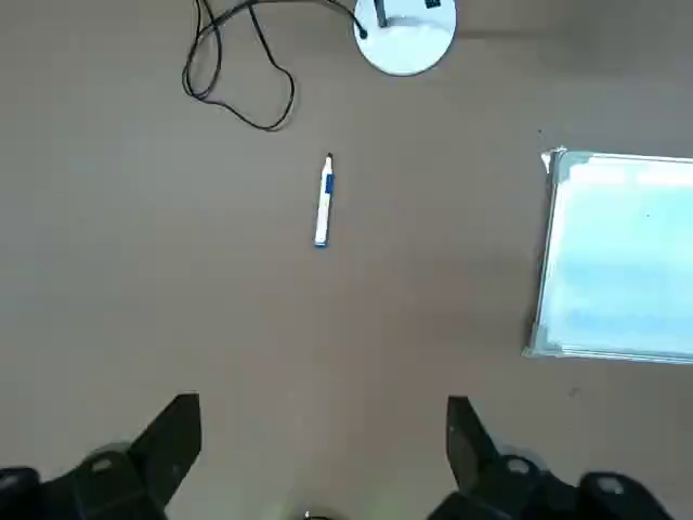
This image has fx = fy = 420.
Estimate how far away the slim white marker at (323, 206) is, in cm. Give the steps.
True span ≈ 13.5 cm
Edge pixels: (320, 246), (329, 154)
Apparent span = √((329 − 320)² + (246 − 154)²) = 92 px
Distance from the camera = focal length × true span ÷ apparent span = 420 × 13.5 ÷ 92 = 61.6 cm
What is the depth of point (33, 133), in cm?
62.7
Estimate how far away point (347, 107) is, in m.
0.599
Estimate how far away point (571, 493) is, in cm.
9.4
